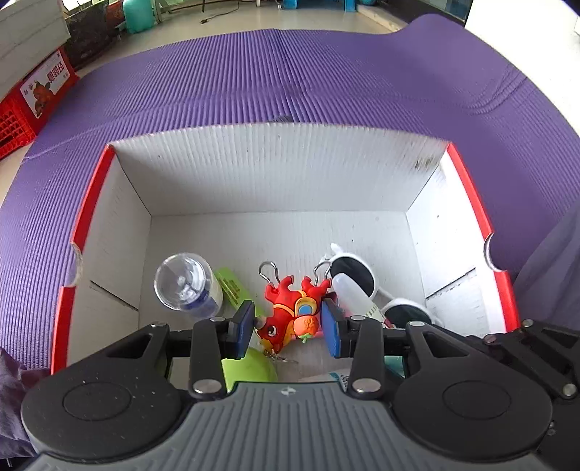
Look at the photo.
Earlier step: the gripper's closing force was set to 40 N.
Prompt: Is the spot at (499,128) less than 80 cm out from the lens?
Response: yes

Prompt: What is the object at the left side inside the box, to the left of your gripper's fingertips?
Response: It is a clear, round, cylindrical container or roll with a white centre.

Prompt: What's the depth of the spot at (333,182) in this frame?
Response: approx. 22.8 cm

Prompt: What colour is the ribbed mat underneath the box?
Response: The ribbed mat is purple.

Prompt: Is the purple mat near (290,73) nearer to the camera than the red toy keychain near (290,312), or the other way round?
Response: the red toy keychain

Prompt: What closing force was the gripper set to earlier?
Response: The gripper's closing force was set to 40 N.

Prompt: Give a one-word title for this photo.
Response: Gripping

